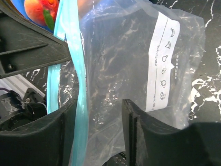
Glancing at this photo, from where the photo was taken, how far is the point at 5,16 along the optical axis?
15.0cm

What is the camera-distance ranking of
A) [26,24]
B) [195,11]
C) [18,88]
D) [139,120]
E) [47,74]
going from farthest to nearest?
[18,88], [47,74], [195,11], [26,24], [139,120]

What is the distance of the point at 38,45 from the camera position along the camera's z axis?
0.527ft

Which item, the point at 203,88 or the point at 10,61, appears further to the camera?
the point at 203,88

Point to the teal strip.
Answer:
(76, 66)

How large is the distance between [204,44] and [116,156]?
0.305 metres

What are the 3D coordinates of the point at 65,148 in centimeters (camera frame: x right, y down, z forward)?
(-3.1, 4.6, 10.3)

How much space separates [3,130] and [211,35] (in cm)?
45.7

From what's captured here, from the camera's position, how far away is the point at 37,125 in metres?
0.086

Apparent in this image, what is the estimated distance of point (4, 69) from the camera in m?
0.151

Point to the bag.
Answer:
[120,52]

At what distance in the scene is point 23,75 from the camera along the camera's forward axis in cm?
49.6

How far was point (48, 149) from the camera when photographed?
0.075m

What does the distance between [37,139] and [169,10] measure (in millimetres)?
347

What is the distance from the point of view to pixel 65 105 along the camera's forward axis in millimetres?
130

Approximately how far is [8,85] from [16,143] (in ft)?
1.881

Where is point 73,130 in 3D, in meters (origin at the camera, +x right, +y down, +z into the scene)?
(-0.032, 0.041, 0.127)

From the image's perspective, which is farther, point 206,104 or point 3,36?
point 206,104

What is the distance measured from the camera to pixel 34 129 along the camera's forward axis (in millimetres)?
76
